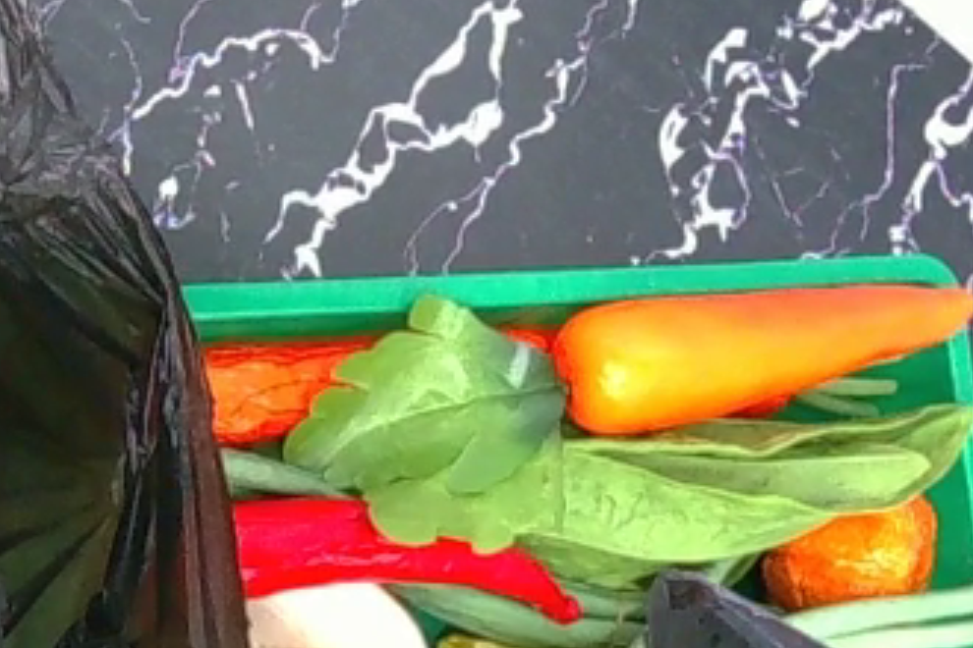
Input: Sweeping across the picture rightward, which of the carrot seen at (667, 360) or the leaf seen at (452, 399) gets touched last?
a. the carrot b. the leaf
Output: a.
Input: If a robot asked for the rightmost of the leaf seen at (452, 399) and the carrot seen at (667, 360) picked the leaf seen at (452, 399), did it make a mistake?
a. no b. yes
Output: b.
